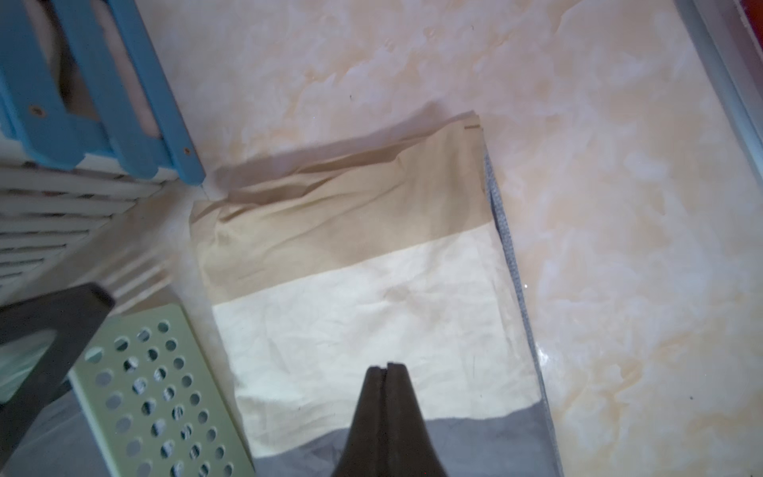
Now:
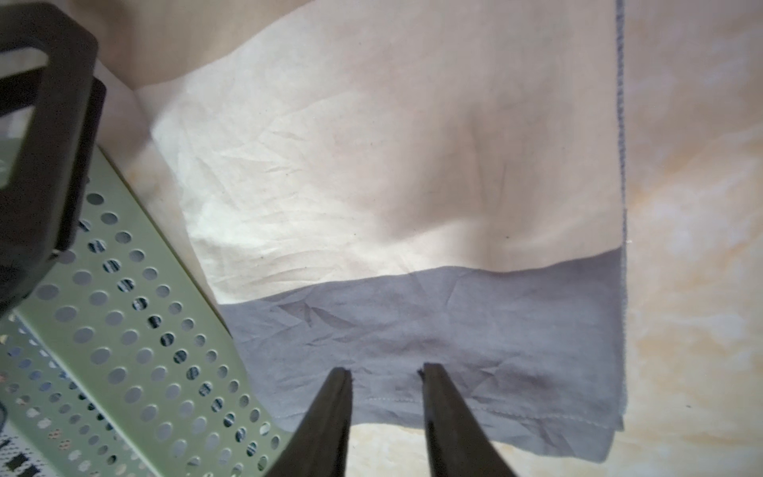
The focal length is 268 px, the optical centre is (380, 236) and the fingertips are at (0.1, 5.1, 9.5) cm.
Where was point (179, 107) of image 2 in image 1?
[263, 308]
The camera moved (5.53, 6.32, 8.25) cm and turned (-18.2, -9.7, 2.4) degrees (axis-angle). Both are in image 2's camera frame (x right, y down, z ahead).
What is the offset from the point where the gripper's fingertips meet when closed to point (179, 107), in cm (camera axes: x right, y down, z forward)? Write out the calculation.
Match in image 1: (263, 308)
Lens distortion: small
Corrected for the turn = (263, 308) rotated by (18.2, 9.7, -2.4) degrees = (318, 223)
Parallax in x = 318 - 179 = 139 px
Pixels from centre = 318 - 380 = -62 px
Depth = (focal length * move right - pixels from centre * move ahead) / parallax = (268 * 5.53 - (-62) * 8.25) / 139 = (1482.04 - (-511.5)) / 139 = 1993.54 / 139 = 14.3 cm
Right of the camera ≈ -10.8 cm
Down from the camera ≈ -6.4 cm
Offset = (right, down, depth) - fingertips = (-10.8, -6.4, 14.3) - (0.1, 5.1, 9.5) = (-10.9, -11.5, 4.8) cm
Would closing now pinch that exact spot? no
